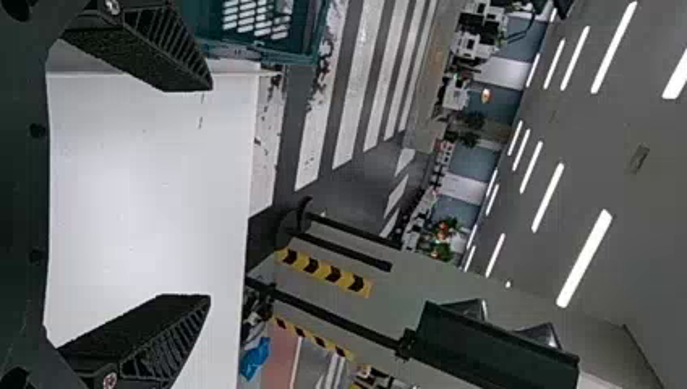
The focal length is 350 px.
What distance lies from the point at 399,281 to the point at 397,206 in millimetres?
5801

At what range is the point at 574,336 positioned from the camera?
8.138 ft

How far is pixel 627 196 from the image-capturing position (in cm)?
332.0

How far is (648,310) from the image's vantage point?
2520 mm

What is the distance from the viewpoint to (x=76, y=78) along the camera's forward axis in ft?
1.116

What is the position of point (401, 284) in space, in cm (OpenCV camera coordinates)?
(44.3, 70.9, 271.8)

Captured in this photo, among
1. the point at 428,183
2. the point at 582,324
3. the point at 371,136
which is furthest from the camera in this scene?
the point at 428,183

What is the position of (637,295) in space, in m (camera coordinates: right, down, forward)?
(2.274, 0.798, 2.693)

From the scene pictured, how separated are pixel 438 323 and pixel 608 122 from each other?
4.196m

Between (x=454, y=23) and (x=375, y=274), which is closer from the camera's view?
(x=375, y=274)

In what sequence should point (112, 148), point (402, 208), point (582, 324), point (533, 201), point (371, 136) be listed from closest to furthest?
1. point (112, 148)
2. point (582, 324)
3. point (371, 136)
4. point (533, 201)
5. point (402, 208)

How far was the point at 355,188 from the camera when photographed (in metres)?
4.428

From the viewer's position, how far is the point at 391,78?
443.0cm

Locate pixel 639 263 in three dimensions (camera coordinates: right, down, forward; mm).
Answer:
(2390, 571, 2815)

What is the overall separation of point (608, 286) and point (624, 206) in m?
0.794

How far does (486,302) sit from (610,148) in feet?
9.270

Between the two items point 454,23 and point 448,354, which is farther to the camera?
point 454,23

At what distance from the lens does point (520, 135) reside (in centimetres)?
1067.0

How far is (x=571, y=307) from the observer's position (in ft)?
12.100

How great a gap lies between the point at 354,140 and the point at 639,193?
2.705 meters

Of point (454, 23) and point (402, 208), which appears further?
point (402, 208)

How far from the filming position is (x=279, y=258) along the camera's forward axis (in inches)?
109.86

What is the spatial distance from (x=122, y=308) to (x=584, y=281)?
13.982 ft
